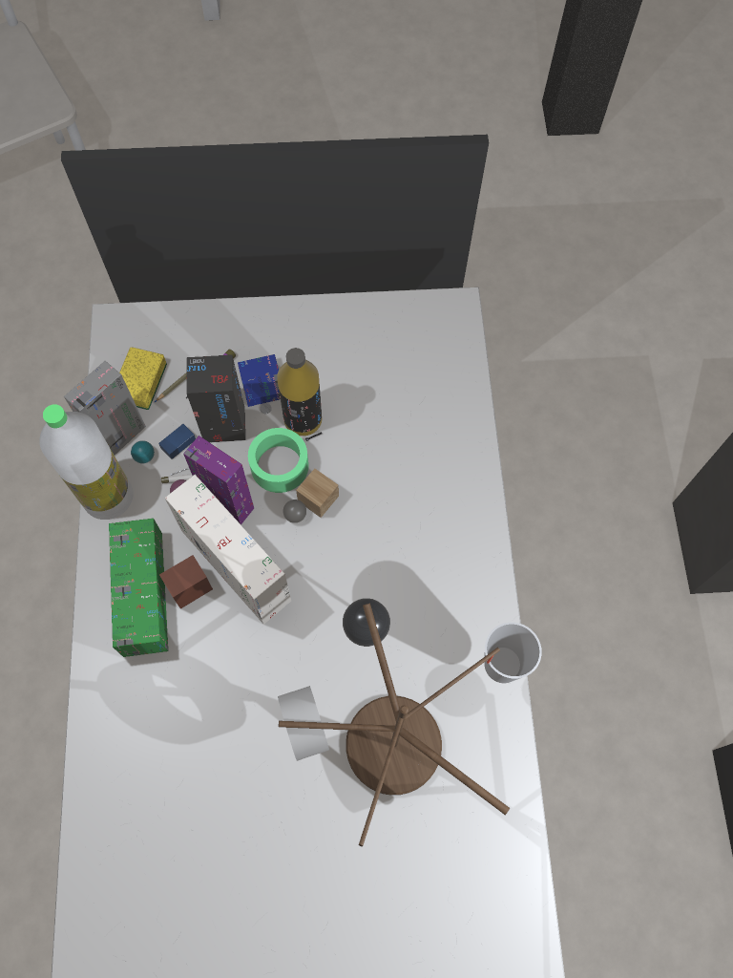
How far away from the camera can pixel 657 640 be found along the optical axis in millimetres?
2451

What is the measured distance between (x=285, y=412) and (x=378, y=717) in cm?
53.0

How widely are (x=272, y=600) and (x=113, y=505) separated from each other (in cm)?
32.5

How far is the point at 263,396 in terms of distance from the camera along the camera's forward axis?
165.8 cm

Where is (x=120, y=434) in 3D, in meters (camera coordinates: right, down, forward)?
(-0.423, -0.094, 1.607)

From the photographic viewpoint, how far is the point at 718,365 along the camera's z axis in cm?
276.8

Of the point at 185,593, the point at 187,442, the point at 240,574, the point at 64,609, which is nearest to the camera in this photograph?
the point at 240,574

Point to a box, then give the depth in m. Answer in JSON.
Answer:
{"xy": [216, 397], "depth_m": 1.499}

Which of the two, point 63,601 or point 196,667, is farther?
point 63,601

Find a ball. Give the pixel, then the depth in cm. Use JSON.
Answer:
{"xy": [294, 511], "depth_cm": 156.1}

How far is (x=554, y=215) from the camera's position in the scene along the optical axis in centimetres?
296.9

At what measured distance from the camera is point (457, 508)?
1.61 meters

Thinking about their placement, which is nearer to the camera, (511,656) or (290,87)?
(511,656)

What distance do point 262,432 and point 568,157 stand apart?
1.95 metres

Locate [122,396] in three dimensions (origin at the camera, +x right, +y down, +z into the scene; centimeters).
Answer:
(-40.0, -15.1, 153.3)

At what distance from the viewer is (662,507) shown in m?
2.59

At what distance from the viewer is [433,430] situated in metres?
1.66

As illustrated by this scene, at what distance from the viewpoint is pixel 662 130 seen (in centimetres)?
310.6

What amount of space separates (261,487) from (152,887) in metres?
0.65
